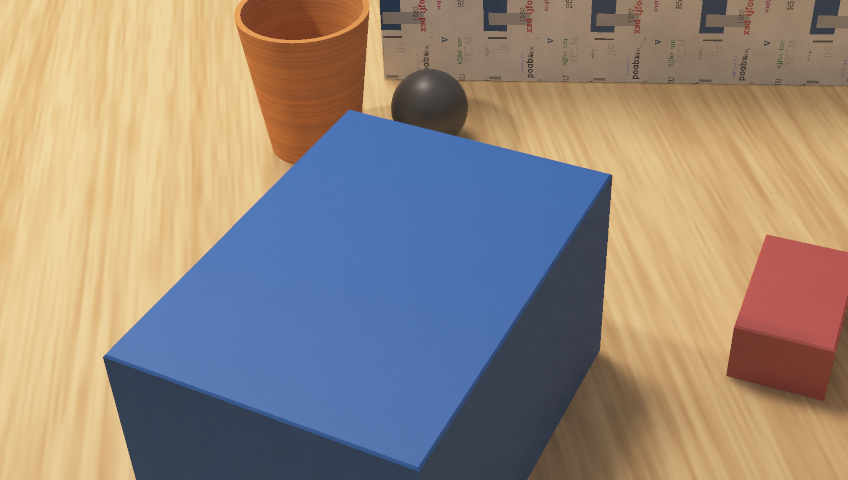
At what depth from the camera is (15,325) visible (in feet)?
1.800

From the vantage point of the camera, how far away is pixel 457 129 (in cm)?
63.3

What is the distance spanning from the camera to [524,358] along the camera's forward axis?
0.423 metres

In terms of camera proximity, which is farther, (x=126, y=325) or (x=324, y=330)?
(x=126, y=325)

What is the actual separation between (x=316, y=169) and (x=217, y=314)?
86 millimetres

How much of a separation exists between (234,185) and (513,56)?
0.567 ft

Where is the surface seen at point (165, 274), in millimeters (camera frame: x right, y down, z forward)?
(-119, 16, 573)

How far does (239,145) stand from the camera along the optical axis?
0.655m

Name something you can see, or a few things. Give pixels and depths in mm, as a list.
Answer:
- box (376,318): 406 mm
- ball (430,102): 620 mm

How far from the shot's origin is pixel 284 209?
0.455 meters

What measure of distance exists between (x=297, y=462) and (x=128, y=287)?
0.213 m

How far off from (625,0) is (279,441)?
36.9 cm

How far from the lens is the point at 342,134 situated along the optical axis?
49.3cm

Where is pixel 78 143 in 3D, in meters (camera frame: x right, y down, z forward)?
(-0.184, -0.051, 0.662)

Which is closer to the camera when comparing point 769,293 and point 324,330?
point 324,330

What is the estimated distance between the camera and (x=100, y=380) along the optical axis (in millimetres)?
519

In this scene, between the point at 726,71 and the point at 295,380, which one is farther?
the point at 726,71

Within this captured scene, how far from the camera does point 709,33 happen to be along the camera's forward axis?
2.184ft
